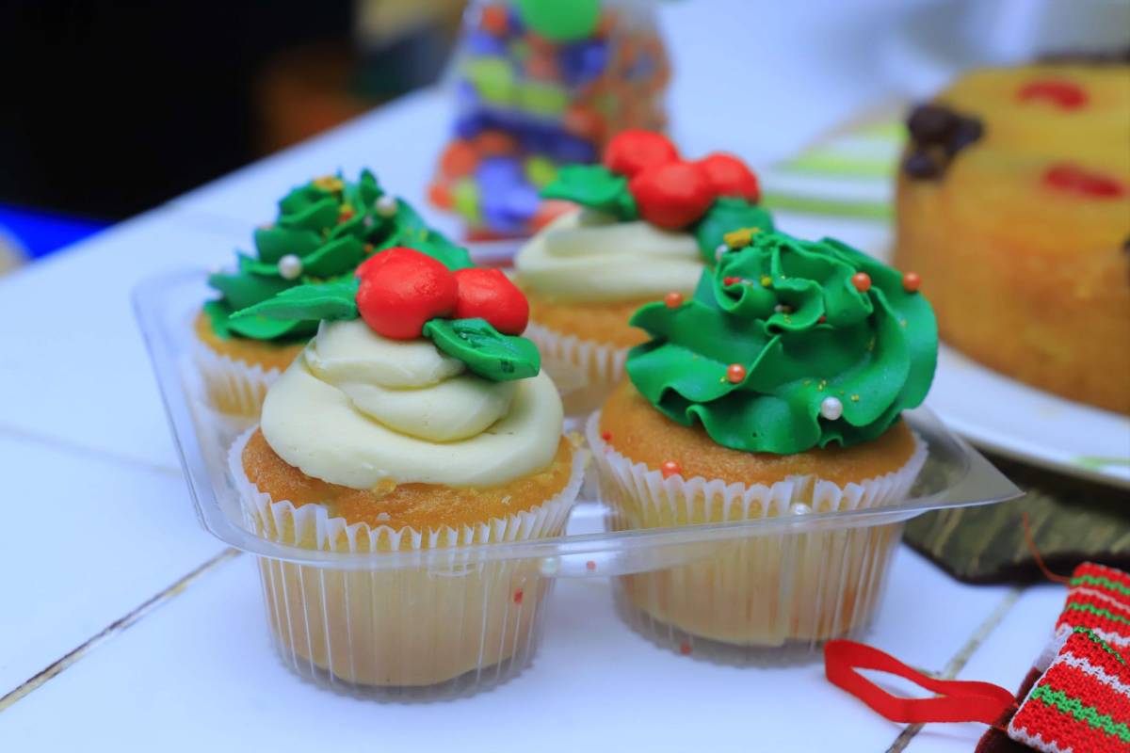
distance from camera to the clear plastic cupcake container?
40.1 centimetres

Given 62 centimetres, is the green piped frosting @ 787,348 nearer the camera than that? (yes/no)
yes

Range to the white buttercream frosting swirl @ 405,414?
38.7 centimetres

